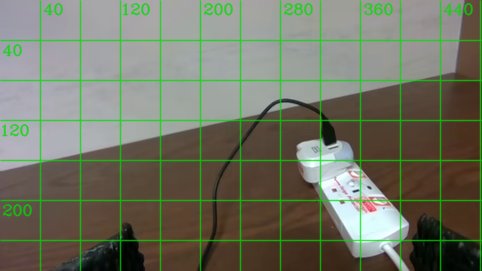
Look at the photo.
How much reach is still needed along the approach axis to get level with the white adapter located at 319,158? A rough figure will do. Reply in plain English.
The axial distance from the jaws to the white adapter located at 319,158 is 0.25 m.
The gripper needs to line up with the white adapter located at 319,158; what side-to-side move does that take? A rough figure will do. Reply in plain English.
The arm's lateral step to align the jaws with the white adapter located at 319,158 is 0.06 m right.
